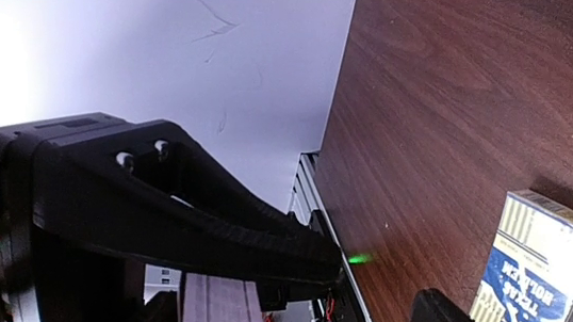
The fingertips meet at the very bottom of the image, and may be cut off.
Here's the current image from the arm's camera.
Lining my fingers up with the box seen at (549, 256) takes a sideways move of thirteen centimetres right.
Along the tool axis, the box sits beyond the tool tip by four centimetres.
